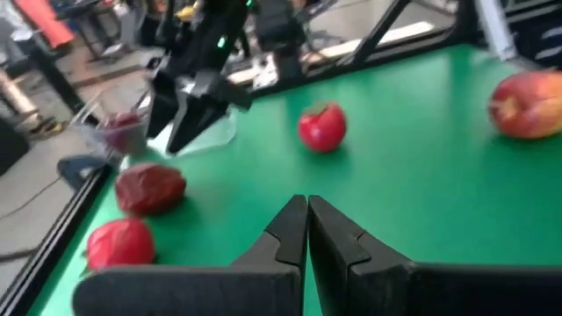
Numbering them 1 and 2 from the left in this photo, which gets number 1, the red tomato-like fruit @ (322, 125) or the red-yellow apple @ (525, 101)?
Answer: the red tomato-like fruit
When the red tomato-like fruit @ (322, 125) is pulled away from the red-yellow apple, which side of the red tomato-like fruit @ (322, 125) goes first, left or right?
Answer: left
